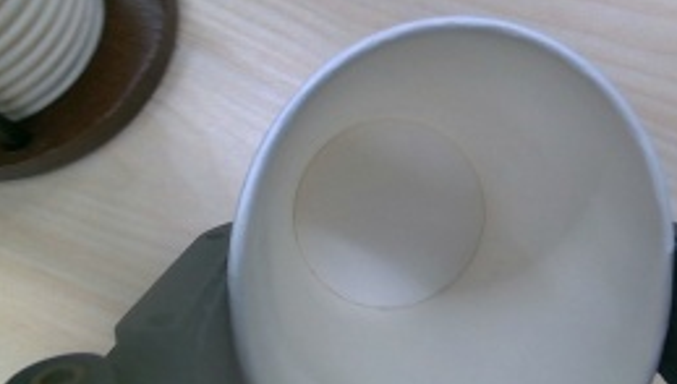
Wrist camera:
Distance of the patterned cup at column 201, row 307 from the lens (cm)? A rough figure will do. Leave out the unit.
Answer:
not in the image
At which pixel can you see a single white paper cup, and how far away, in cm?
Answer:
column 450, row 259, 15cm
